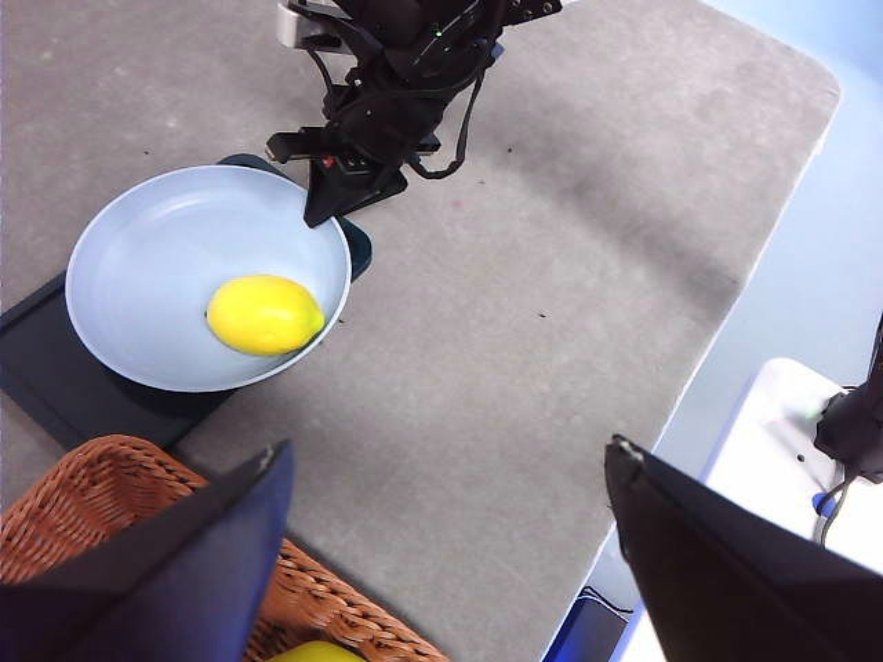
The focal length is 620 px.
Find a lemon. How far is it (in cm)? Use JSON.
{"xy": [265, 316], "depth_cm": 43.3}
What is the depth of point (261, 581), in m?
0.078
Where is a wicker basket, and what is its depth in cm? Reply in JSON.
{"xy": [115, 482], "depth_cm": 38.2}
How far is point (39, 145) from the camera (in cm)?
55.5
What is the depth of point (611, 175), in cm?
62.3
